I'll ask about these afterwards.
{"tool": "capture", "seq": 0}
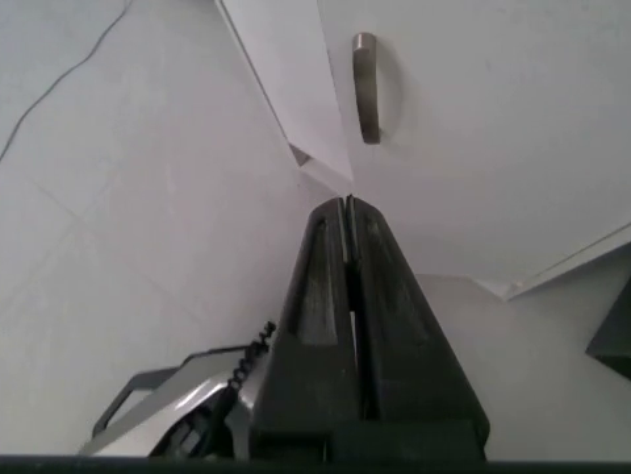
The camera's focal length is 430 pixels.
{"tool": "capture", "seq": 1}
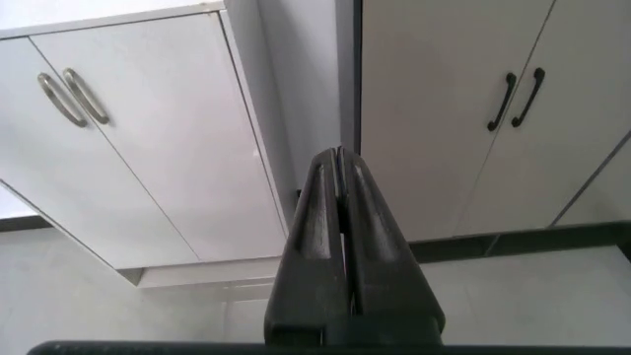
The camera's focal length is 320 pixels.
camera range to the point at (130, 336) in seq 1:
840mm
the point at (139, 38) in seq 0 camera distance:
1141mm
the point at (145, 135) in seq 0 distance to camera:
1055mm
